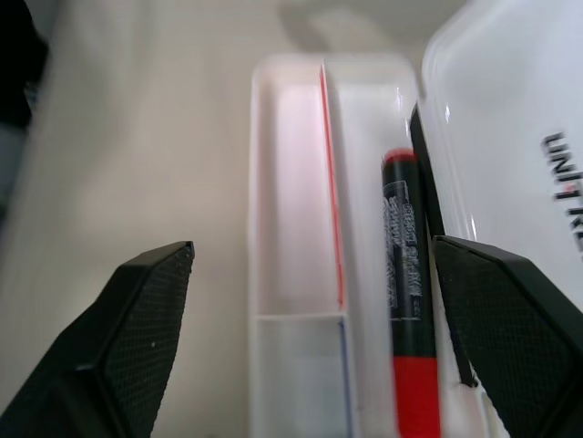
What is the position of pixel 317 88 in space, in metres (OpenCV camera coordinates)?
(0.018, -0.074, 0.205)

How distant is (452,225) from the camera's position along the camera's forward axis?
0.529 ft

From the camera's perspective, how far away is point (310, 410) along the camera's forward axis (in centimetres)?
15.1

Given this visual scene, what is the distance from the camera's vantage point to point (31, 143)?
0.197 m

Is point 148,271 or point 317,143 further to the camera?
point 317,143

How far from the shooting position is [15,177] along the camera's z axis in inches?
7.45

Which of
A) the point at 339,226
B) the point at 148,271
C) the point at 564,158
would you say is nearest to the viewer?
the point at 148,271

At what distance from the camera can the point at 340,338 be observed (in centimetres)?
16.0

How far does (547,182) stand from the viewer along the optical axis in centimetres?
13.6

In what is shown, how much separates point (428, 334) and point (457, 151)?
0.087 m

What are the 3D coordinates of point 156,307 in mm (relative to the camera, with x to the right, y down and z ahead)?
(-27, 18, 75)

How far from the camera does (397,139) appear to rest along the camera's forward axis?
0.635ft

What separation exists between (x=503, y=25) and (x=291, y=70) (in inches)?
4.20

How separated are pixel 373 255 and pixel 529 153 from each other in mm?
77

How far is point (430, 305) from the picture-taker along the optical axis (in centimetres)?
14.8

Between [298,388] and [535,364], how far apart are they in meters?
0.109

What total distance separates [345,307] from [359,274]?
1.8 cm

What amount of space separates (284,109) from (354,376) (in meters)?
0.141

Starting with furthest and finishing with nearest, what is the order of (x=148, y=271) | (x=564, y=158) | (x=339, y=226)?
(x=339, y=226) → (x=564, y=158) → (x=148, y=271)

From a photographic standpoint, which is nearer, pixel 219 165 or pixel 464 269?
pixel 464 269

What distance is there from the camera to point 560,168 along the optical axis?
132mm

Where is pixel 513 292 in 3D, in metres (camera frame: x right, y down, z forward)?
(0.044, 0.014, 0.069)

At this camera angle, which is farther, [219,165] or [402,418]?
[219,165]
